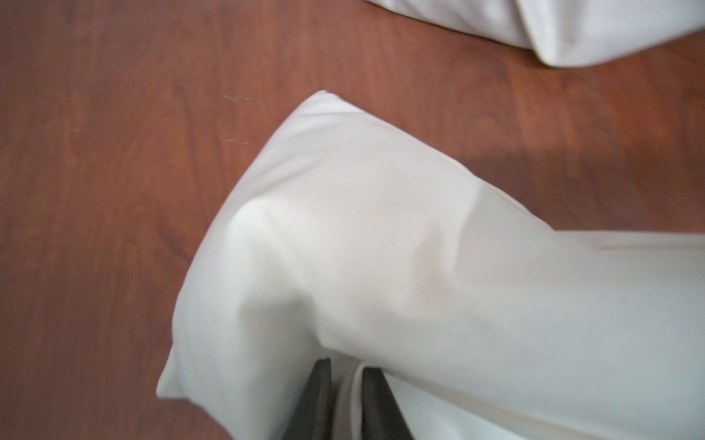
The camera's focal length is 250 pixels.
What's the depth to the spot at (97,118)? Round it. About 8 inches.
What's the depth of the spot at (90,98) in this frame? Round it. I'd estimate 8 inches.
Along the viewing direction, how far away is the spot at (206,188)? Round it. Estimated at 7 inches.
